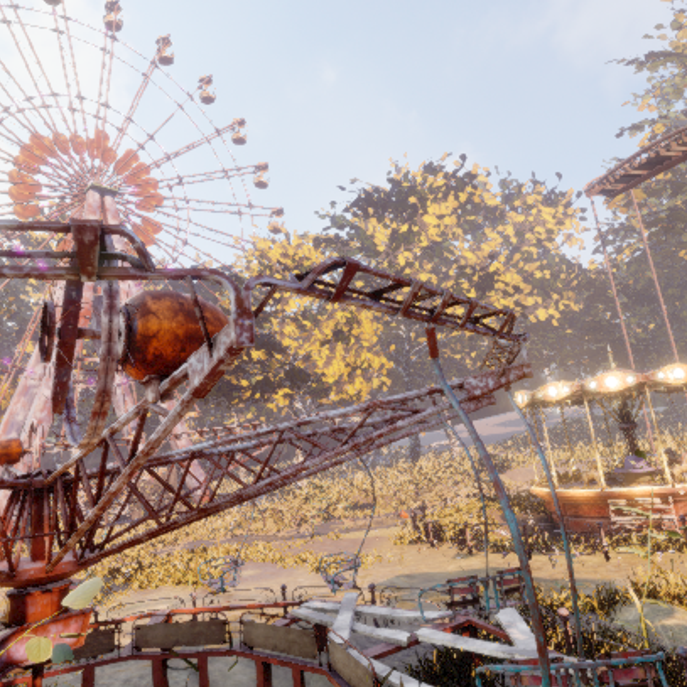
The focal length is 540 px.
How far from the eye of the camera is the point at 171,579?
17238 millimetres

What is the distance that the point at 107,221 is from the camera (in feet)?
144

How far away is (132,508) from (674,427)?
168 ft

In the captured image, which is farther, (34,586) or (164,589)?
(164,589)

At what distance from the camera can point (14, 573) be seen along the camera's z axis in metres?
4.96

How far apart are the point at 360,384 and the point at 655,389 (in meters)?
19.3

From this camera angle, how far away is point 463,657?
8924 millimetres

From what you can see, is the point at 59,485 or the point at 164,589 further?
the point at 164,589

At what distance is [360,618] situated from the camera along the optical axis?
12176mm

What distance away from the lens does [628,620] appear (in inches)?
410

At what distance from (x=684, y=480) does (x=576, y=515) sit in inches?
144

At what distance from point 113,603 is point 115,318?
15748 mm

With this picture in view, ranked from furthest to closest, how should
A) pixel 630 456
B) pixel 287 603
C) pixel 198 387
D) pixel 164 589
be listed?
pixel 630 456
pixel 164 589
pixel 287 603
pixel 198 387

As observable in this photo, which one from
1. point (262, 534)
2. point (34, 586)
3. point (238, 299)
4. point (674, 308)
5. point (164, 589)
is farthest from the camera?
point (674, 308)

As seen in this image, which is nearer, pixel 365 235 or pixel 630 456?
pixel 630 456

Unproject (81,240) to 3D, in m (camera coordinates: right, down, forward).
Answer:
(-0.80, -0.32, 1.61)

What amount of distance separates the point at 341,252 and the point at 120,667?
4657 cm

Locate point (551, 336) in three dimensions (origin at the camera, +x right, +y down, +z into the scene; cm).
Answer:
(2786, -115, 7383)

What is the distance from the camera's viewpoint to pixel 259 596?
14.8m

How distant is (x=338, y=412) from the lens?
171 inches

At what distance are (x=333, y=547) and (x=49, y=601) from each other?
16.8m

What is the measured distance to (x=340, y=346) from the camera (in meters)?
40.7

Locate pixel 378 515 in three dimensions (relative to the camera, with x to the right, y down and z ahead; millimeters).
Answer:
(2142, 10641, 34426)
